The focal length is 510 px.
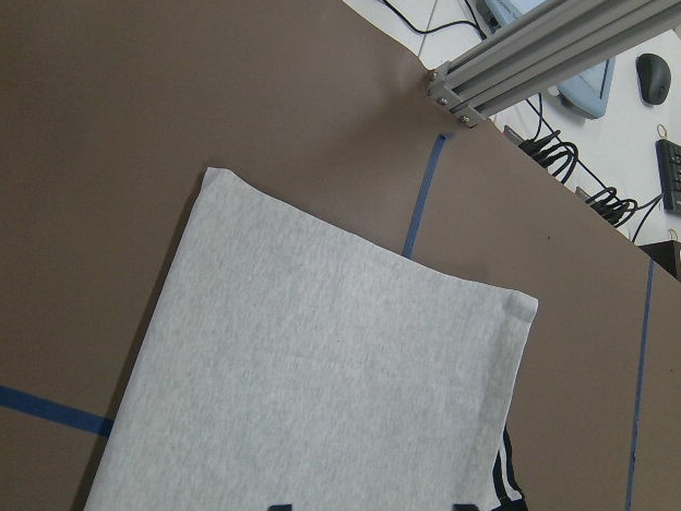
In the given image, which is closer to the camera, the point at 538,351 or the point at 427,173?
the point at 427,173

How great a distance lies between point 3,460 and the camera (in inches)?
10.89

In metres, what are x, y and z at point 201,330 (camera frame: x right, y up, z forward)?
(-0.095, -0.051, 0.347)

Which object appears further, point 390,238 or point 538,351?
point 538,351

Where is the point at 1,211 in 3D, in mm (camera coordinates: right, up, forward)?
(-199, 26, 296)

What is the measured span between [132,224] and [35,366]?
0.103 m

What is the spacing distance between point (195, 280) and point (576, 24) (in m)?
0.341

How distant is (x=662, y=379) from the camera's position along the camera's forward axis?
678mm

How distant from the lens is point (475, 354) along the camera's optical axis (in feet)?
1.600

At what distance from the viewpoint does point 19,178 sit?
0.304m

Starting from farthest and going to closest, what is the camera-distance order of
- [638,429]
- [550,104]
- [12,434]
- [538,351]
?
[550,104], [638,429], [538,351], [12,434]

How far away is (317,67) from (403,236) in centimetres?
16.7

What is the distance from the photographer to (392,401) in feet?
1.400

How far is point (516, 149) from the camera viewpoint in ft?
1.899

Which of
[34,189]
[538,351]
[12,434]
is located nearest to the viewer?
[12,434]

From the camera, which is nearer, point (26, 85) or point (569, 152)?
point (26, 85)

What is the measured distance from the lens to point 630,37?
0.382m

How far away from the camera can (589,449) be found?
1.860ft

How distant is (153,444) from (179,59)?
10.60 inches

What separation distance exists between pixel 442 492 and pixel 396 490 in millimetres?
51

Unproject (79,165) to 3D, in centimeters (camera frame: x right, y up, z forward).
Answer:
(-16.7, 5.8, 32.4)

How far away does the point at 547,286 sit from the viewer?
0.572 m

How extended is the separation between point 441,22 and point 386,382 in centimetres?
52.3
